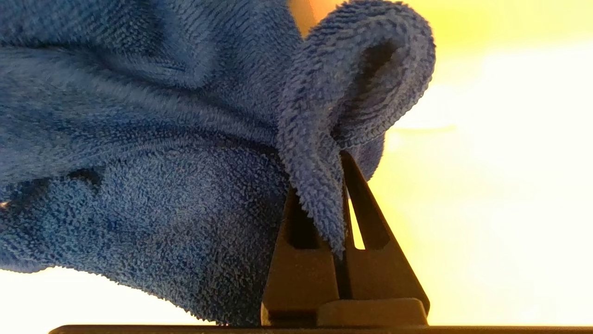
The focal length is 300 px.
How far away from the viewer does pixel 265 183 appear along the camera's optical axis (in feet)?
0.46

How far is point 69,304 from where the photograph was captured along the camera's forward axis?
17.4 cm

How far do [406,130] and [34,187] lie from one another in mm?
201

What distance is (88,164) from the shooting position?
152 mm

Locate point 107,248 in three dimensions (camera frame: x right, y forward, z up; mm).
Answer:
(-95, 149, -39)

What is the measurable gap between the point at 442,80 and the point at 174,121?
0.14 metres

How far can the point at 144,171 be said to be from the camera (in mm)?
152

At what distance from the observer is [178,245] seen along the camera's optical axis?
5.59 inches

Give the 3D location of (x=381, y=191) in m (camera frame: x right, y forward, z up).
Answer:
(0.048, 0.169, -0.011)

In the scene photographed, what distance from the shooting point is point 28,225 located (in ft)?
0.49

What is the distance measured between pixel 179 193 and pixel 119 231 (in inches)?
1.48

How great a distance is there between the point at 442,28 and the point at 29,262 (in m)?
0.24

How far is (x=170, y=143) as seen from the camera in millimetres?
152

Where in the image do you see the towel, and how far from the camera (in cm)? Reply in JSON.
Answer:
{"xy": [139, 163], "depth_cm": 15.3}

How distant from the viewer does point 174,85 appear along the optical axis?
0.15 metres
